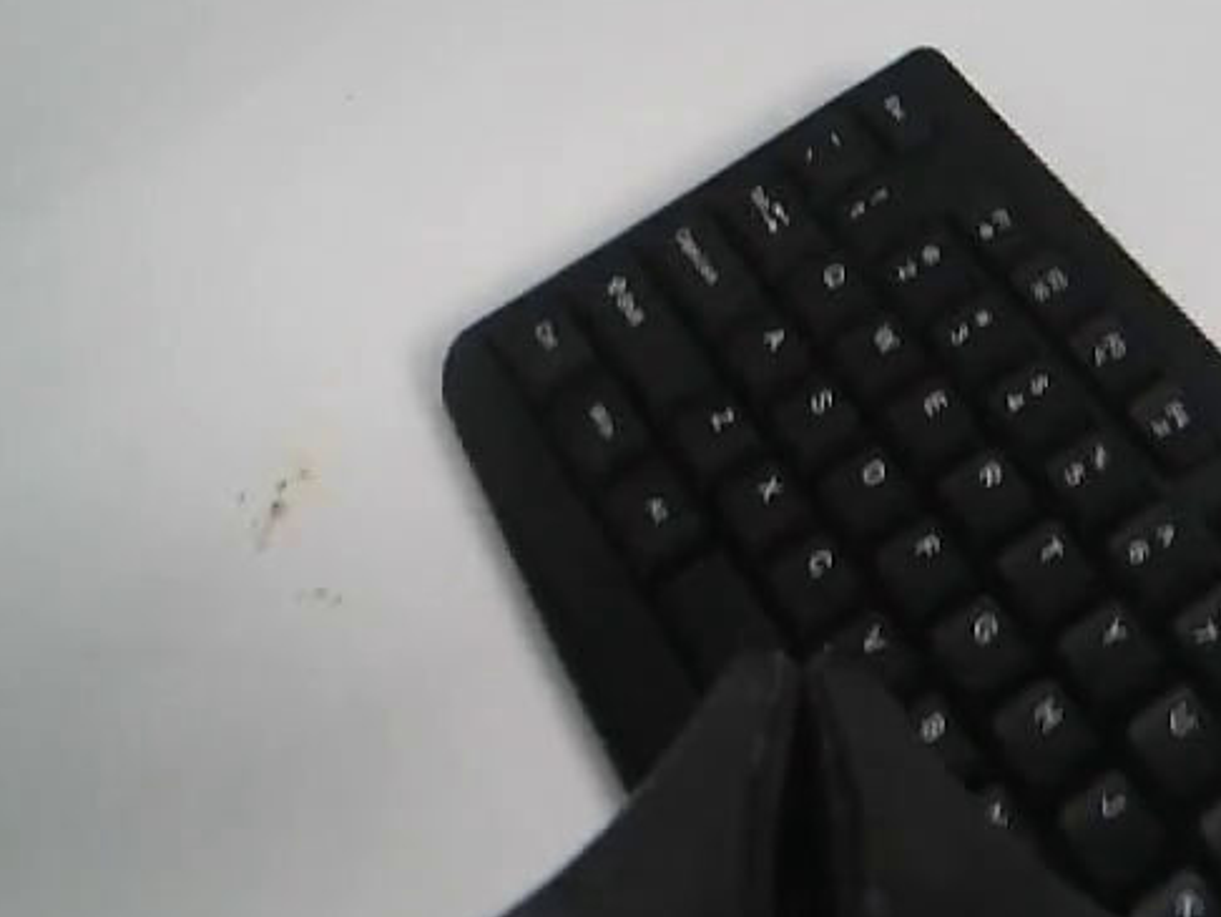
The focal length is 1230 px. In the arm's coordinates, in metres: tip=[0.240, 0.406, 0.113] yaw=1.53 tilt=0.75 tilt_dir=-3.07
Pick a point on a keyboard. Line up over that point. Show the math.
Keyboard: at (870, 408)
Going straight down, the gripper lands at: (842, 884)
Gap right in the image ≈ 0.007 m
Gap up in the image ≈ 0.092 m
Image right, in the arm's axes = (cos(yaw), sin(yaw)) = (cos(1.53), sin(1.53)) = (0.041, 0.999)
Image up, in the arm's axes = (-sin(yaw), cos(yaw)) = (-0.999, 0.041)
Move = gap right × image right + gap up × image up = 0.007 × (0.041, 0.999) + 0.092 × (-0.999, 0.041) = (-0.092, 0.011) m
New position = tip + move = (0.240, 0.406) + (-0.092, 0.011) = (0.148, 0.417) m
Length of the move = √((-0.092)² + 0.011²) = 0.093 m
Lined up before the move (within 0.02 m)? 0.093 ≥ 0.02, so no
